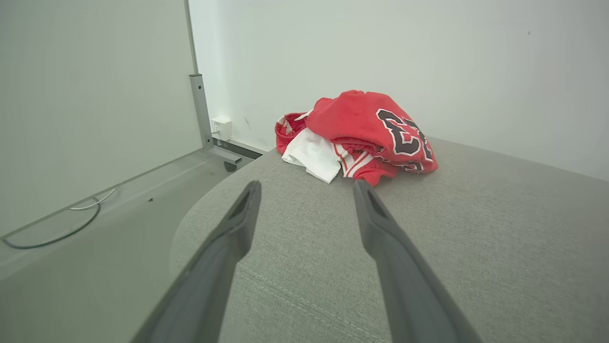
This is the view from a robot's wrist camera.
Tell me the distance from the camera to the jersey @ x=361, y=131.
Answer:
28.9 centimetres
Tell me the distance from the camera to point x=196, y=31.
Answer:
88.7 centimetres
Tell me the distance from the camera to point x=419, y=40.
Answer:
60.7 centimetres
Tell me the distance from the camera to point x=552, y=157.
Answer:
56.3 centimetres
